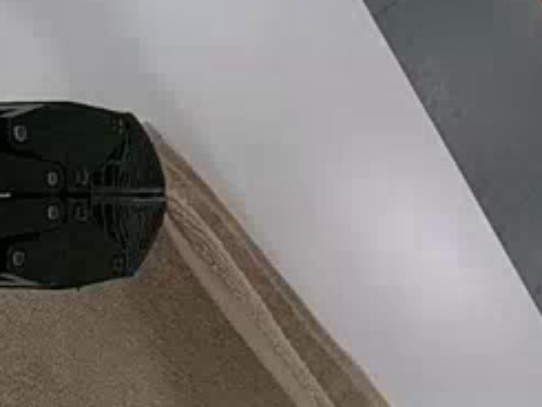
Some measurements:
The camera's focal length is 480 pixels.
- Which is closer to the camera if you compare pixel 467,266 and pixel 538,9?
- Pixel 467,266.
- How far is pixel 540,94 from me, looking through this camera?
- Approximately 171.6cm.
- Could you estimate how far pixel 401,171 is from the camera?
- Approximately 37.0cm.
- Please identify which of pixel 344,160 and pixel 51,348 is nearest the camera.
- Pixel 51,348.
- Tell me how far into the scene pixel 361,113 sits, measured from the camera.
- Approximately 35.5cm.
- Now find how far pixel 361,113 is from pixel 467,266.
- Approximately 16.5cm.
